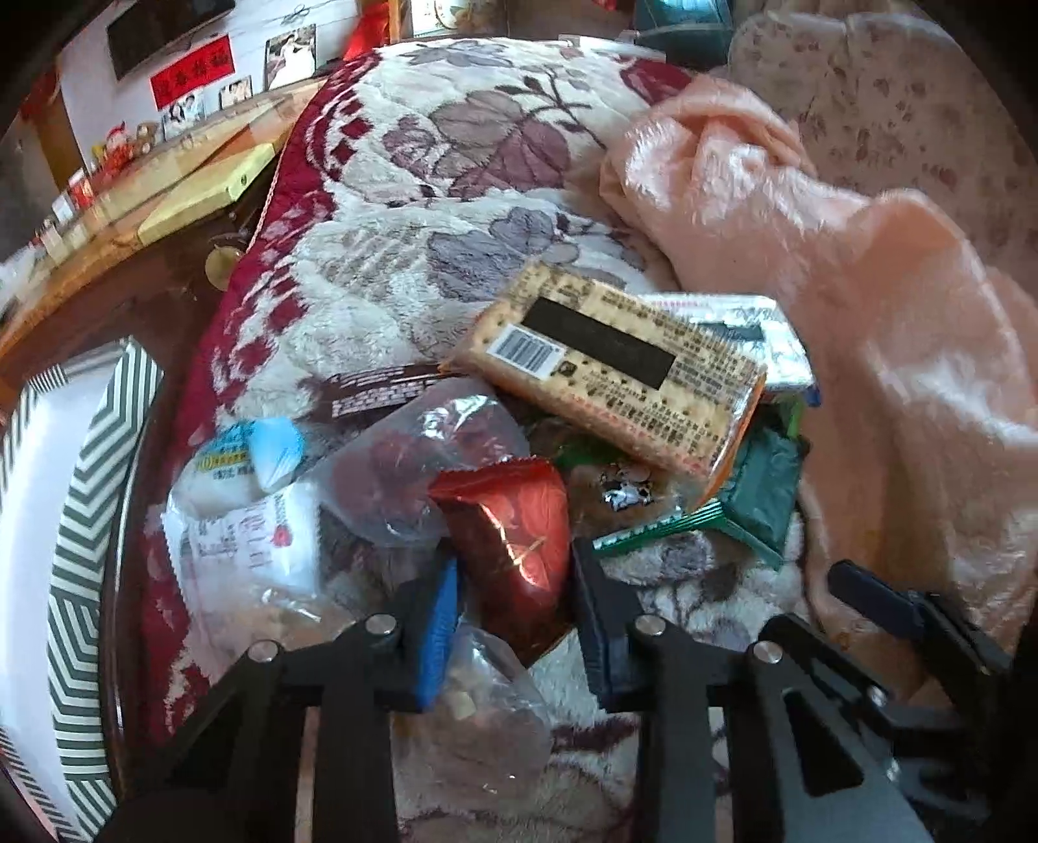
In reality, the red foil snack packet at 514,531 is 3.1cm wide.
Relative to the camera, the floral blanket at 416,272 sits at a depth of 22.1cm.
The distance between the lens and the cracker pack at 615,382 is 13.3cm.
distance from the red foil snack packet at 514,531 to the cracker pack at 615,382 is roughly 6.5cm
